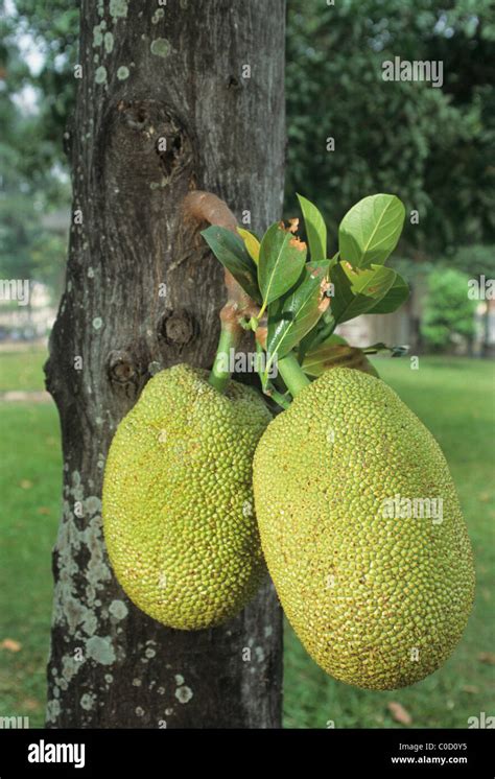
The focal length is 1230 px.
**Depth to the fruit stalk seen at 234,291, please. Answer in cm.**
139.7 cm

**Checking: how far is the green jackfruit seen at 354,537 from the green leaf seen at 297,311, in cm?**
26.7 cm

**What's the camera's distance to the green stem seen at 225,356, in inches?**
54.2 in

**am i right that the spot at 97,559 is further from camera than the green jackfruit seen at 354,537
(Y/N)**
Y

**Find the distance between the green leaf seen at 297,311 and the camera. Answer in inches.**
52.4 in

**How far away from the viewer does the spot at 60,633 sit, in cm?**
155.9 cm

